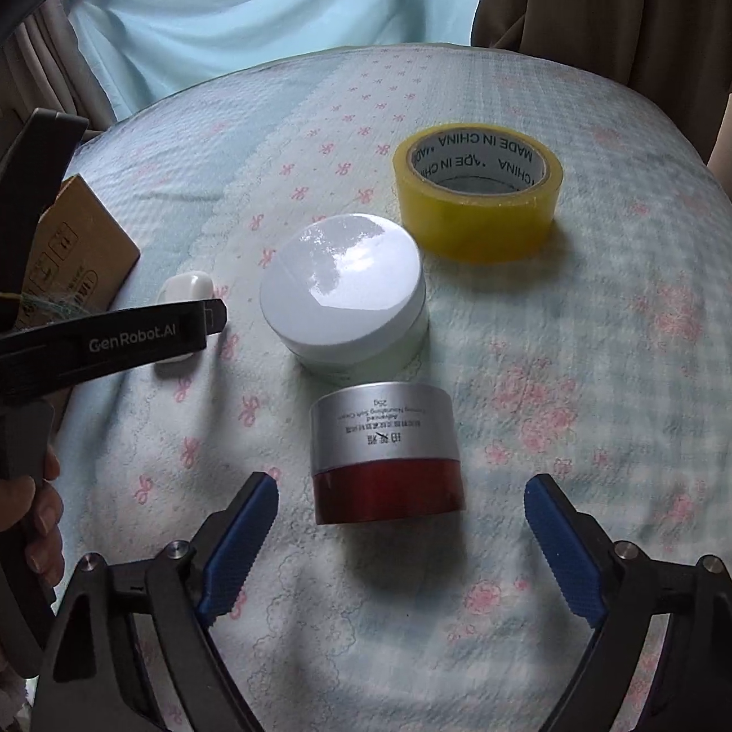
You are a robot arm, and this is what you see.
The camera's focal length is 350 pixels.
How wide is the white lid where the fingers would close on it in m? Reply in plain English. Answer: 0.064 m, roughly.
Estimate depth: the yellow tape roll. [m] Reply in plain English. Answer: Somewhere near 0.139 m.
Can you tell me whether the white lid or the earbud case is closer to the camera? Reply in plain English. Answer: Should be the white lid.
